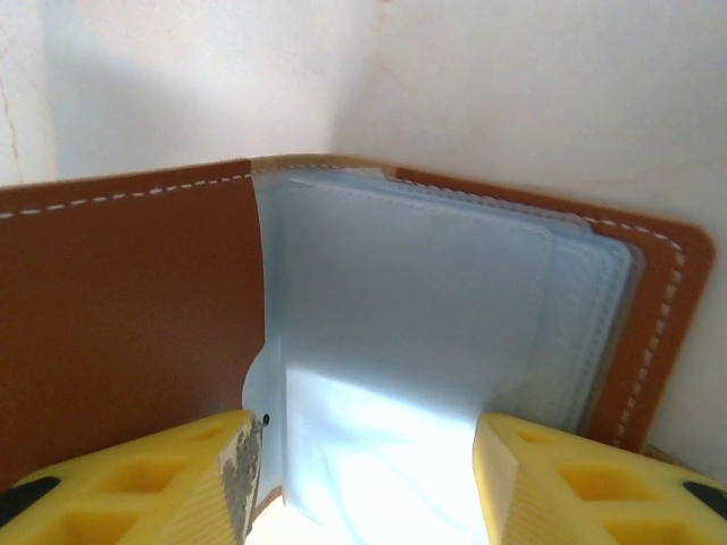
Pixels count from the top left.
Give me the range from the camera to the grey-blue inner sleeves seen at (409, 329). 0.099 metres
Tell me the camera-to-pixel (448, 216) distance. 0.089 metres
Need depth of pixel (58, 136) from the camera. 0.201 metres
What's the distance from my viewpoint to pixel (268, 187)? 0.100 metres
